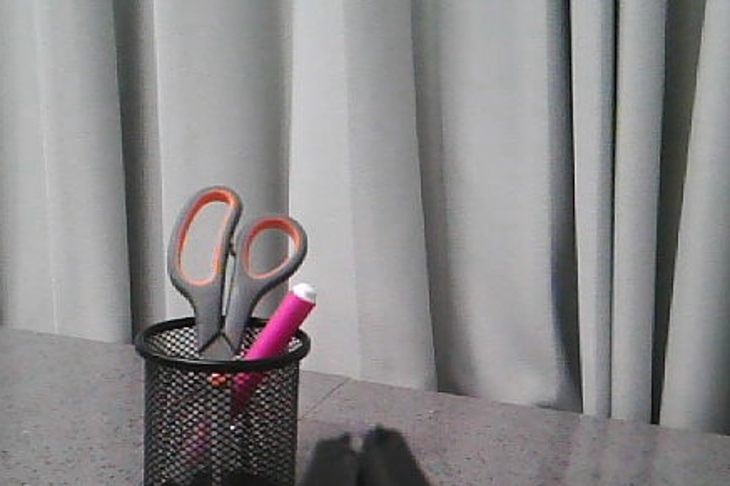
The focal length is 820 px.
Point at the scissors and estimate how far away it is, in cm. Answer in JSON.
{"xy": [221, 316], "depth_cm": 46.4}
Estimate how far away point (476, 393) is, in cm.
69.1
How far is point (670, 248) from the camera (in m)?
0.623
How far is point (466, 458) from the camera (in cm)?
52.8
